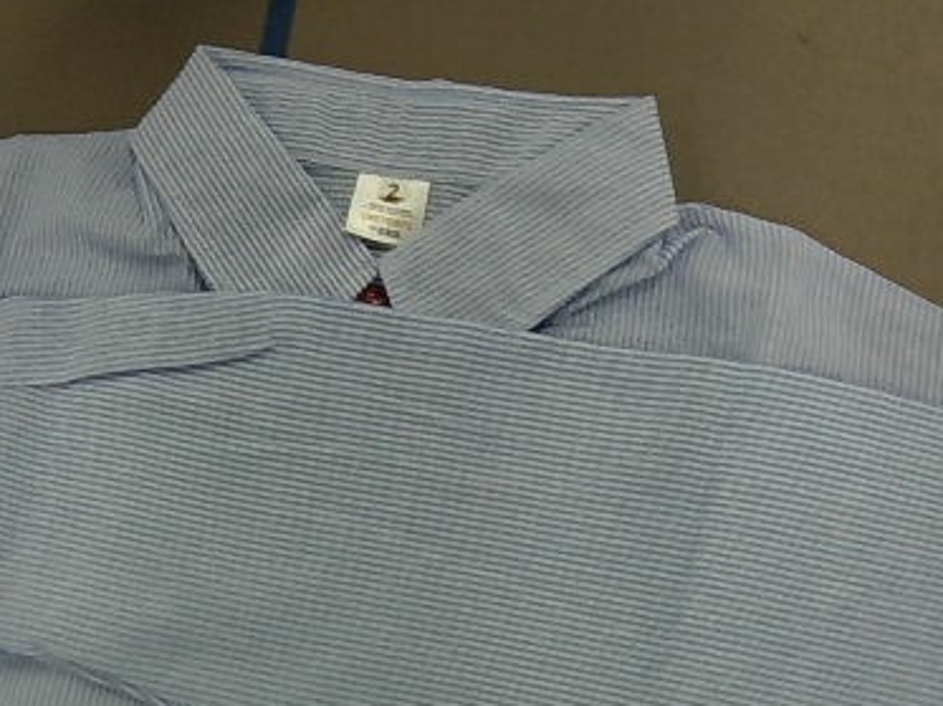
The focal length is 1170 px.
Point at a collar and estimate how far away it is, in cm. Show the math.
Location: (567, 173)
Opposite edges: (137, 161), (672, 223)
Size in pixels = sqrt((672 - 137)**2 + (223 - 161)**2) = 539 px
Physical size ~ 18.6 cm
Distance from the camera = focal length * physical size / size in pixels = 1170 * 18.6 / 539 = 40.4 cm
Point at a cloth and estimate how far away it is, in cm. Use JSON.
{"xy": [668, 631], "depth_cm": 36.6}
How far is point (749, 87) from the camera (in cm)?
40.0
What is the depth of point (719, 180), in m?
0.396
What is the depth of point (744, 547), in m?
0.368
